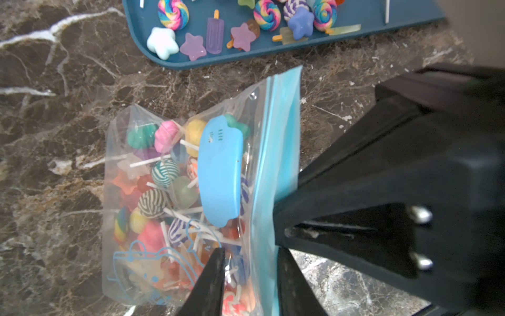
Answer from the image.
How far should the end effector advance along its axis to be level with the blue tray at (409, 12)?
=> Roughly 169 millimeters.
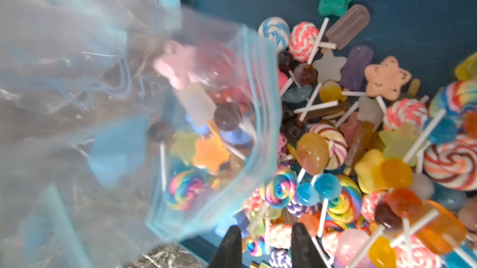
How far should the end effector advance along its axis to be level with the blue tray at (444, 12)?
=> Roughly 67 millimeters.
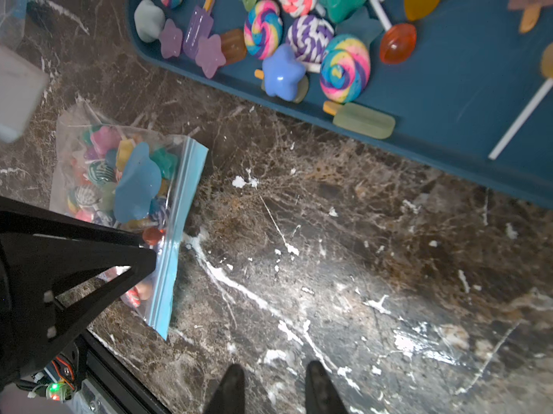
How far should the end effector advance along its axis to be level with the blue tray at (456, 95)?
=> Roughly 61 millimeters.
